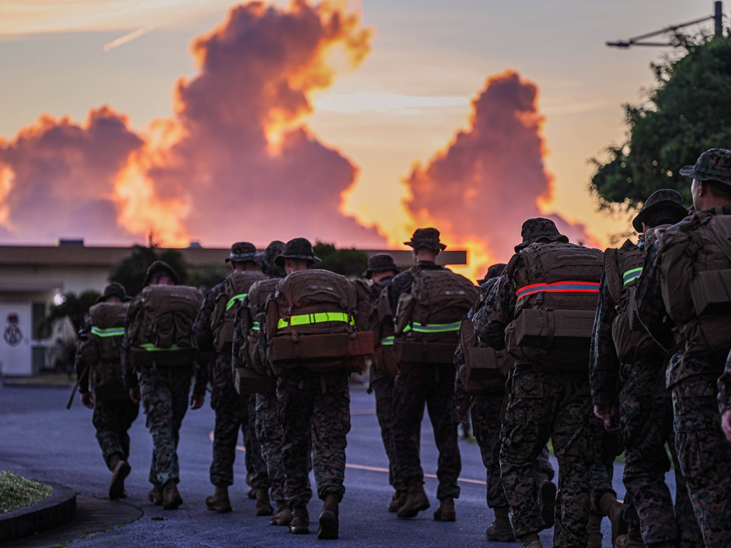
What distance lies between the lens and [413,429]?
413 inches

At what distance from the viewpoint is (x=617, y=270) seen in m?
6.74

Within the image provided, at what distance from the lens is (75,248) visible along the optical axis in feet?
183

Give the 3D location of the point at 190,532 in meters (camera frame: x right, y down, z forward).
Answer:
(-1.33, 1.97, 9.27)

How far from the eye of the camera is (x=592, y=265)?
7639mm

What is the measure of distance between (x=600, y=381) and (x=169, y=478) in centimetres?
543

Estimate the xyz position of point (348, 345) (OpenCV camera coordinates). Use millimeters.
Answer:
(-128, 548, 9321)

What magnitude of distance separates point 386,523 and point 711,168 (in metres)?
5.08

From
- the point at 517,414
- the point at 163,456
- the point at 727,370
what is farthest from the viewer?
the point at 163,456

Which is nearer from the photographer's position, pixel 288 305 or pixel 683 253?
pixel 683 253

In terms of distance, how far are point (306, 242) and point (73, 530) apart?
9.60 feet

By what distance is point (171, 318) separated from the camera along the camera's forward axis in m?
11.3

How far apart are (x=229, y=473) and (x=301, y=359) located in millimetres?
2066

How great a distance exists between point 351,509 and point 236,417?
1.34 metres

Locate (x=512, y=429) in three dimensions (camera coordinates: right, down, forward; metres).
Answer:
(0.90, 0.96, 7.51)

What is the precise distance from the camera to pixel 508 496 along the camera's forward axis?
24.9 ft

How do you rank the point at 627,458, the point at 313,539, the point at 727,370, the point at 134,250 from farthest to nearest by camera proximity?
the point at 134,250
the point at 313,539
the point at 627,458
the point at 727,370

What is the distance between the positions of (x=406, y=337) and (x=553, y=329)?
3127 millimetres

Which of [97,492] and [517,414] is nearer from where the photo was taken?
[517,414]

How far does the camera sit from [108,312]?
12.0 meters

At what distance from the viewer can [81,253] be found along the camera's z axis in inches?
2189

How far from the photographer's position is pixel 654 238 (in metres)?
6.24
